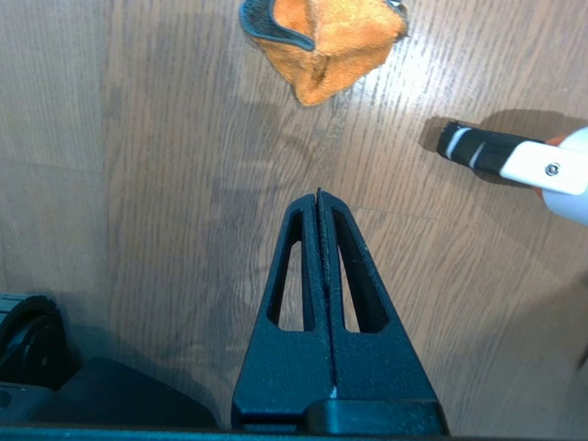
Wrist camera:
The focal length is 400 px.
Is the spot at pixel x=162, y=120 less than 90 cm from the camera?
Yes

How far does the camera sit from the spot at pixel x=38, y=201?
44.2 cm

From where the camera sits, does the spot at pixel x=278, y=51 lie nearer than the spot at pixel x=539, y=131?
Yes

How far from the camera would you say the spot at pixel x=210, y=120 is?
40.8 cm

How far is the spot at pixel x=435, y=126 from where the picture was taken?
41.2 cm

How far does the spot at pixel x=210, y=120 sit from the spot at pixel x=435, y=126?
23.4 cm

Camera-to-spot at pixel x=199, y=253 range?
46.3 cm

